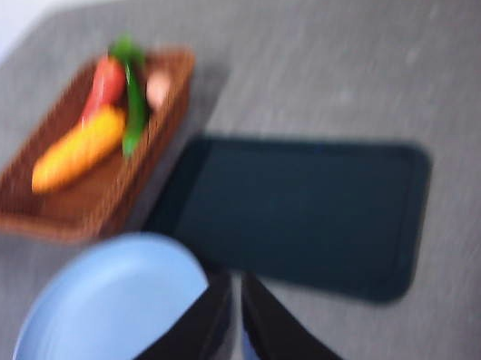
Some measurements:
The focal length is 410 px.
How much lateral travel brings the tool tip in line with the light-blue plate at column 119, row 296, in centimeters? Left by 11.5 centimeters
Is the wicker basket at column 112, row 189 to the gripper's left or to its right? Left
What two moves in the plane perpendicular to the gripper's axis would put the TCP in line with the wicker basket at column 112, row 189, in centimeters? Left by 12.4 centimeters, then down by 8.4 centimeters
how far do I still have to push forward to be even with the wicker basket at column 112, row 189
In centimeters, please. Approximately 28.3 centimeters
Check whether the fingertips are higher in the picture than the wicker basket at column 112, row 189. No
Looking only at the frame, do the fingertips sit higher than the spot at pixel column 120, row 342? Yes
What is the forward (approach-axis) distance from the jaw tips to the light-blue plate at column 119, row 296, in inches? Approximately 9.3 inches
